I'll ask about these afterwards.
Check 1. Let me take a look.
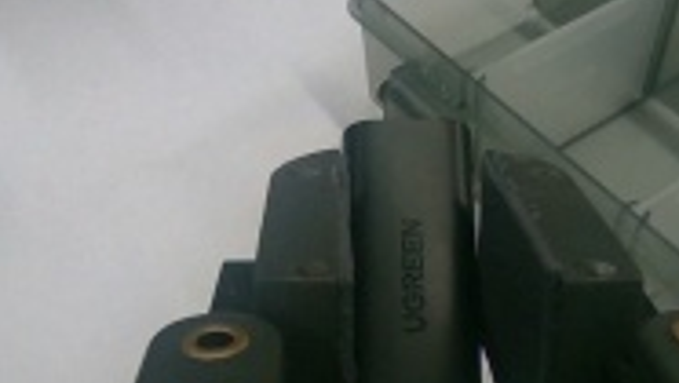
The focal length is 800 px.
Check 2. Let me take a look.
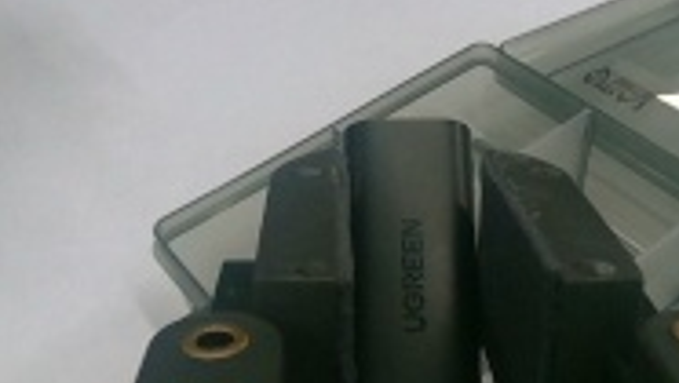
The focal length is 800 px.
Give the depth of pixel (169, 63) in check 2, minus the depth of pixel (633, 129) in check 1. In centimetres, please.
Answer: 13.6 cm.
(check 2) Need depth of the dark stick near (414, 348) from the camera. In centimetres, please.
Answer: 9.3 cm.
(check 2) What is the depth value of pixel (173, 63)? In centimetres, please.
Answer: 35.0 cm.
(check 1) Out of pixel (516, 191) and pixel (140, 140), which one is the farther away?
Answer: Pixel (140, 140).
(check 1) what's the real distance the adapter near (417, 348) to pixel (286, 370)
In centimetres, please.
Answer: 2.6 cm.
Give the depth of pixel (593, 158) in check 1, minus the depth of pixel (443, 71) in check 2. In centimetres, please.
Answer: -5.6 cm.
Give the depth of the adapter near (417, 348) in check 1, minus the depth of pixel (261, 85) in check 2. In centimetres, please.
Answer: -24.2 cm.
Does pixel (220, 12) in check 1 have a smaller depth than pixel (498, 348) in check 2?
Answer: No.
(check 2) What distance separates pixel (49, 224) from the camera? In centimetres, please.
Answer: 28.8 cm.
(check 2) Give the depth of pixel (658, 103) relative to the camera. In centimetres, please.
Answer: 28.7 cm.
